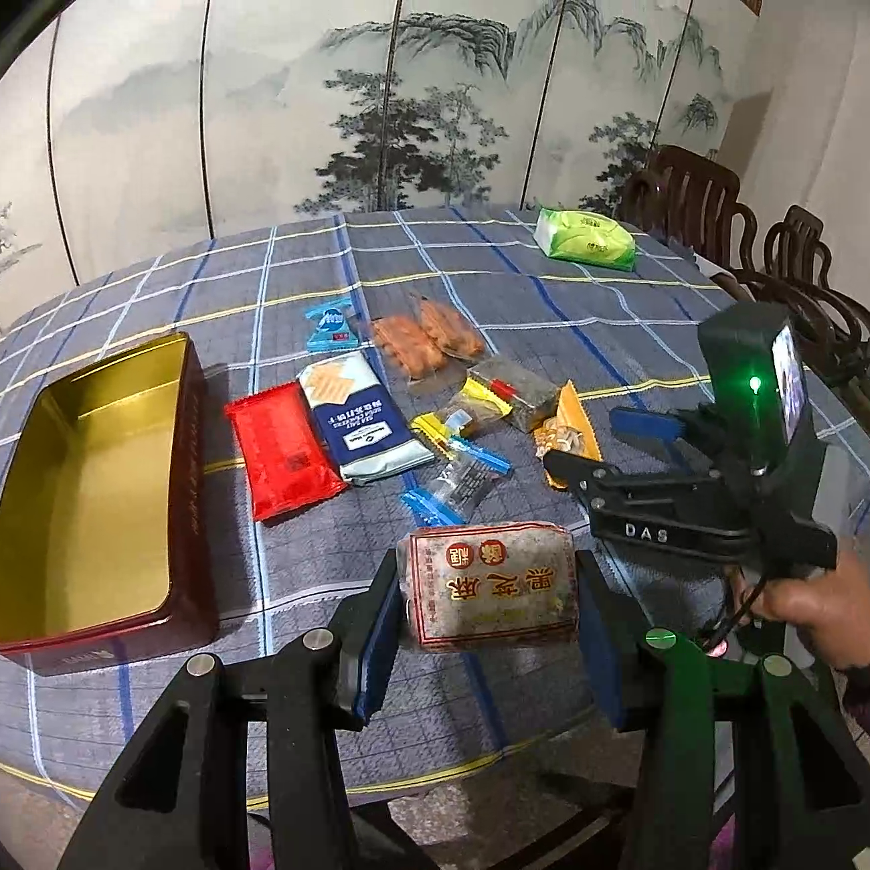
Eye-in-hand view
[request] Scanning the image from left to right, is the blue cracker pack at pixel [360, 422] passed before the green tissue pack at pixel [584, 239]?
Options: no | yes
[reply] yes
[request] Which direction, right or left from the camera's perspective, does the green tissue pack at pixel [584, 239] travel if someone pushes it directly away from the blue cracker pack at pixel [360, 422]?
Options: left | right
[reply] right
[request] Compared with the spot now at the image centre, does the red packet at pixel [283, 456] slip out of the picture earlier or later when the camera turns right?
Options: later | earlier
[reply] earlier
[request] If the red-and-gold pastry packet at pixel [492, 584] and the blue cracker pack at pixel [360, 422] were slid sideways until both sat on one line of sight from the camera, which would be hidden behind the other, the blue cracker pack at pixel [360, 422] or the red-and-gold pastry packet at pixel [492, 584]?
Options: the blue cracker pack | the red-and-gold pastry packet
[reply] the blue cracker pack
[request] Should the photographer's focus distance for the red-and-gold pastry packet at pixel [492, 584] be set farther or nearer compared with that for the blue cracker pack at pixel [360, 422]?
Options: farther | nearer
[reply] nearer
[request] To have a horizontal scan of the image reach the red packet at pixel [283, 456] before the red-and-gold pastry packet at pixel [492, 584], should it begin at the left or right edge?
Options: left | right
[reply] left
